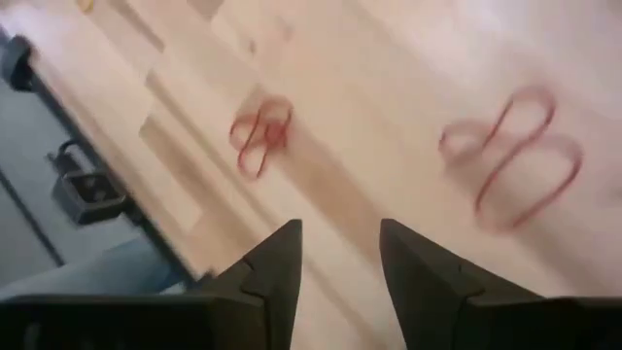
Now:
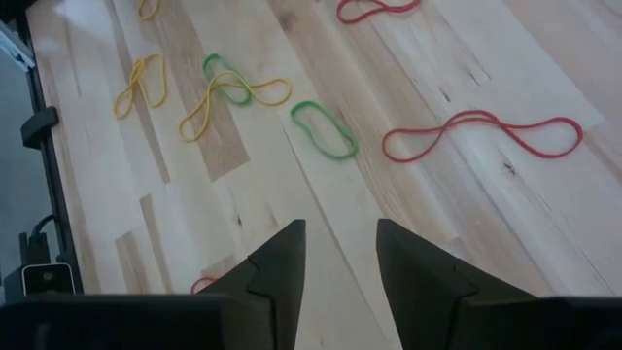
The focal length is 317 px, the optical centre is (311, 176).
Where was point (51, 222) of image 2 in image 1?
[74, 145]
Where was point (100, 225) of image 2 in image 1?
[118, 125]
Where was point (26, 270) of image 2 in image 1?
[66, 179]
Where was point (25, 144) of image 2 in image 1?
[12, 86]
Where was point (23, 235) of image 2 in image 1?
[50, 155]
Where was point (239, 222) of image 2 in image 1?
[252, 49]
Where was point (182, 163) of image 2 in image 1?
[170, 22]
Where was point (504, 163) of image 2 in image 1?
out of view
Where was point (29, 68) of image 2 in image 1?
out of view
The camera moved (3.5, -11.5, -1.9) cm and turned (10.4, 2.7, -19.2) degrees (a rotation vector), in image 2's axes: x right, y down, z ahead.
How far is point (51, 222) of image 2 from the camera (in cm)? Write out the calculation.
Match in image 1: (74, 145)
Lens distortion: small
With the camera's turn undone = (74, 145) rotated by (-10.4, -2.7, 19.2) degrees = (71, 122)
Shift in y = 122 − 222 = -100 px
Pixels from centre = 122 − 176 = -54 px
Depth = (focal length × move down − pixels from centre × move ahead) ÷ shift = (317 × (-11.5) − (-54) × (-1.9)) ÷ (-100) = (-3645.5 − 102.6) ÷ (-100) = -3748.1 ÷ (-100) = 37.5 cm
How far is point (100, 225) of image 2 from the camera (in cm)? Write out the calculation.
Match in image 1: (118, 125)
Lens distortion: small
With the camera's turn undone = (118, 125) rotated by (-10.4, -2.7, 19.2) degrees = (122, 119)
Shift in y = 119 − 225 = -106 px
Pixels from centre = 119 − 176 = -57 px
Depth = (focal length × move down − pixels from centre × move ahead) ÷ shift = (317 × (-11.5) − (-57) × (-1.9)) ÷ (-106) = (-3645.5 − 108.3) ÷ (-106) = -3753.8 ÷ (-106) = 35.4 cm
